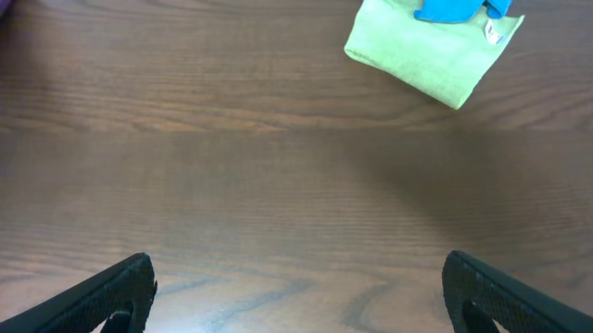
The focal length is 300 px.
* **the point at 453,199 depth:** 339 mm.
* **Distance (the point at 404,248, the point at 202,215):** 228 mm.
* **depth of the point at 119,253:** 337 mm.
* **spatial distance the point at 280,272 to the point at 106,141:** 282 mm.
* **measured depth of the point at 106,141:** 390 mm.
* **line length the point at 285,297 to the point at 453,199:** 215 mm.
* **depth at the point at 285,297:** 313 mm.
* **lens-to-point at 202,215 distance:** 348 mm.
